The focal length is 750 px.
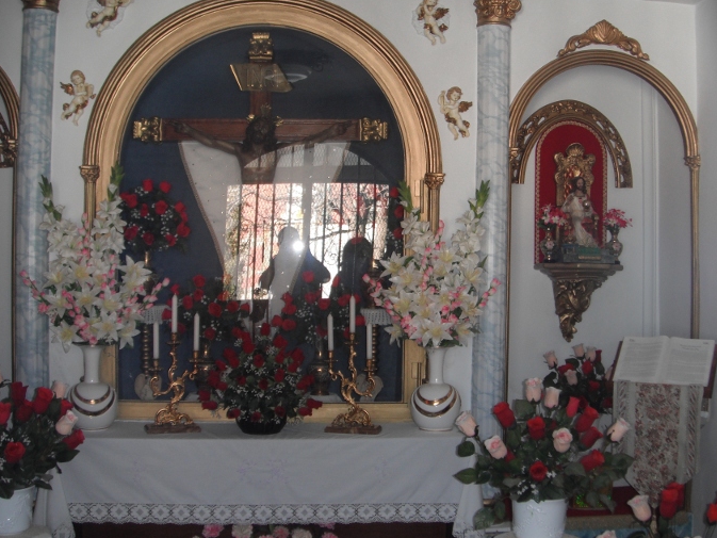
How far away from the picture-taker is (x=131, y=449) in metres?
4.14

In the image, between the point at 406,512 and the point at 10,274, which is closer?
the point at 406,512

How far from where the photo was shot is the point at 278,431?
4308 mm

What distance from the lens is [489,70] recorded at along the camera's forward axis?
4.72 metres

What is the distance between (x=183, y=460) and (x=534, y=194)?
116 inches

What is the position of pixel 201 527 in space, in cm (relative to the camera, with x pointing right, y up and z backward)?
(-91, -151, -436)

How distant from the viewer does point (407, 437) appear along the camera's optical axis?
4221mm

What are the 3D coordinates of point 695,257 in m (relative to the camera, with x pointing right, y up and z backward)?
(2.23, 0.08, -4.90)

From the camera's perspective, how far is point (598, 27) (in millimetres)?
4976

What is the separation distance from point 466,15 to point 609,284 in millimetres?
2127

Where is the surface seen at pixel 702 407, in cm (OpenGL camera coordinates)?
(217, -87, -464)

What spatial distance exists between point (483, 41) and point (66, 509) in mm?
3699

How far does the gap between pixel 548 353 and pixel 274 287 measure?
188cm

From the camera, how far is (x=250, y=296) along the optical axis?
491 centimetres

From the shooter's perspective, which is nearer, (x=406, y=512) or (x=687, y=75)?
(x=406, y=512)

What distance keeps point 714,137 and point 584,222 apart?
98cm

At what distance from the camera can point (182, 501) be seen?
410 cm

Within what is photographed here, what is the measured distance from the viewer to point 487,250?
4.70 m

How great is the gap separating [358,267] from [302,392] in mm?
975

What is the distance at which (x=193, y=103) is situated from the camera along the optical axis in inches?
197
